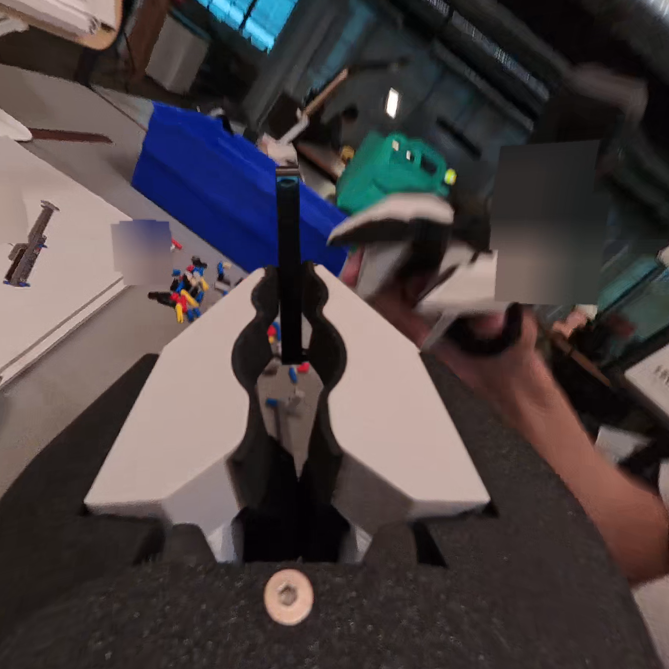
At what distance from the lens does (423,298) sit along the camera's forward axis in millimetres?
163

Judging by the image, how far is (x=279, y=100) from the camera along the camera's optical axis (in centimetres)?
478.4

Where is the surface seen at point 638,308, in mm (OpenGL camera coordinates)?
(3205, 302, -4673)

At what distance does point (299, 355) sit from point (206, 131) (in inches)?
22.43

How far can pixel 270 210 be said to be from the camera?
45.8cm

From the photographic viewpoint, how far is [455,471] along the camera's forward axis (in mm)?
73

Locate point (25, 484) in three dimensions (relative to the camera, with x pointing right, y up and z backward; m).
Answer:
(-0.052, -0.025, -0.063)

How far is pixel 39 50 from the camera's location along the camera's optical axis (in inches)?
108.36

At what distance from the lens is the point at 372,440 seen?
0.252ft

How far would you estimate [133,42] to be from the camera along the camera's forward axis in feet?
11.836

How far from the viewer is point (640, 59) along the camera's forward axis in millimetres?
4358

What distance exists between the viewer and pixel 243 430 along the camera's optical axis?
0.076 m

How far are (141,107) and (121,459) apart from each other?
0.931 meters

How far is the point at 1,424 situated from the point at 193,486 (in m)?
0.185

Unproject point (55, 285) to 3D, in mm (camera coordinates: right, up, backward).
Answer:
(-200, 35, -263)

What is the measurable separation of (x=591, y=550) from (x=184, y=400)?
73 millimetres
